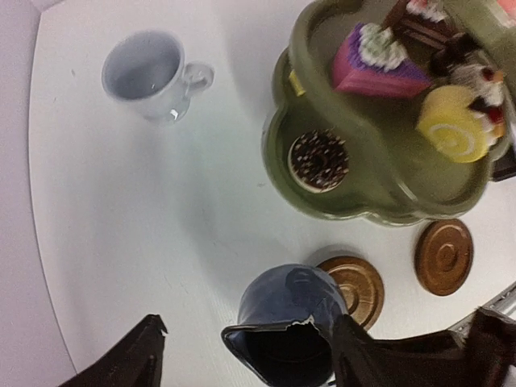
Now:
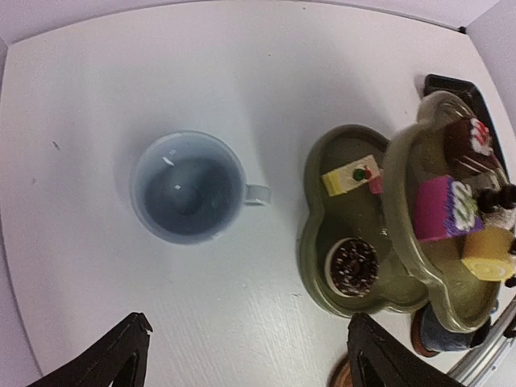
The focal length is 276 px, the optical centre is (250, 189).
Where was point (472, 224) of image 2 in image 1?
[392, 64]
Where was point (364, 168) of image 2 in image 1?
hidden
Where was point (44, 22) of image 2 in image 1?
out of view
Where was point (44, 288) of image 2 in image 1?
[52, 179]
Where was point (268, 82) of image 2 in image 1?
[245, 8]
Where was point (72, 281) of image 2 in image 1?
[73, 171]
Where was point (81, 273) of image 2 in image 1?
[80, 163]
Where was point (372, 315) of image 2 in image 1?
[349, 222]
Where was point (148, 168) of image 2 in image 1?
[120, 61]
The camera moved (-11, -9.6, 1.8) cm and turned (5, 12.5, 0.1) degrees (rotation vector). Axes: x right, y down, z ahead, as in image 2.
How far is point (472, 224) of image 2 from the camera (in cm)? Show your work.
Match in image 1: (392, 64)
Lens distortion: too large to triangulate
Estimated depth: about 16.2 cm
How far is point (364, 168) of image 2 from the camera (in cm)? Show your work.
Match in image 1: hidden, so can't triangulate
Estimated depth: about 29.9 cm
